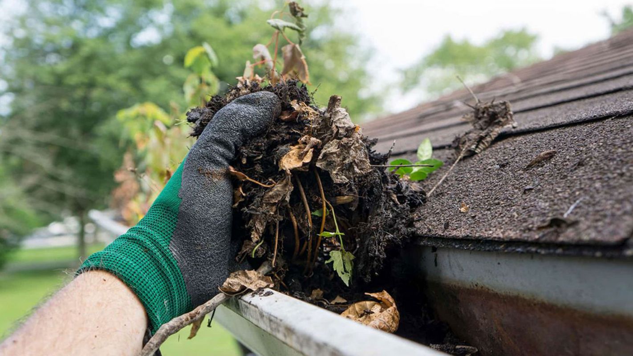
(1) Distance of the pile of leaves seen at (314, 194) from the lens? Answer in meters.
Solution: 0.380 m
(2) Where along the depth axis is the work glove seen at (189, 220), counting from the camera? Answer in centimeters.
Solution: 36.8 cm
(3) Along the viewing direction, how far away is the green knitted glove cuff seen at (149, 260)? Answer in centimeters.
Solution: 35.7 cm
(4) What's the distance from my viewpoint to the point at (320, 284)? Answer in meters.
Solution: 0.394 m
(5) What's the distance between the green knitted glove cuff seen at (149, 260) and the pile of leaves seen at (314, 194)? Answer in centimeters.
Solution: 12.0 cm
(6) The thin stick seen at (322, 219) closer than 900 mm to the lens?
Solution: yep
